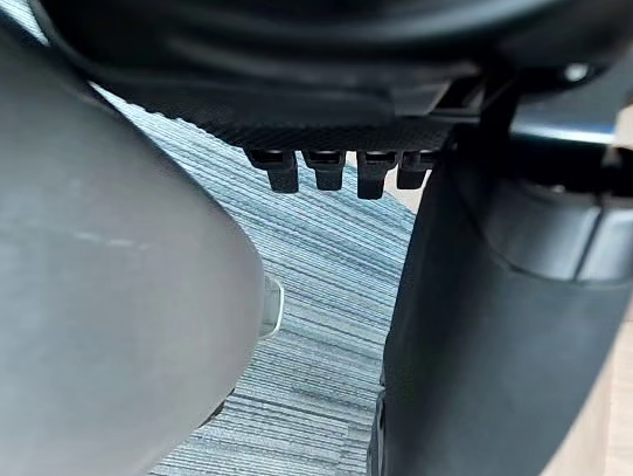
quick check: the surface at (303, 235) or the surface at (120, 433) closer to cam?
The surface at (120, 433), it seems.
how about the surface at (401, 378), is it farther than 46 mm from the camera
Return a boolean.
true
Work out how far the surface at (120, 433) is from the surface at (401, 378).
Straight line: 62 mm.
nearer the camera? the surface at (83, 392) or the surface at (257, 419)
The nearer one is the surface at (83, 392).
How far away does the surface at (172, 370) sit from the point where this was shot?
About 81 mm.
How far from the camera would you say the surface at (150, 223) is?
80 mm, roughly.
How long would a straight line from the surface at (150, 223) to the surface at (257, 419) be?
The distance is about 477 mm.
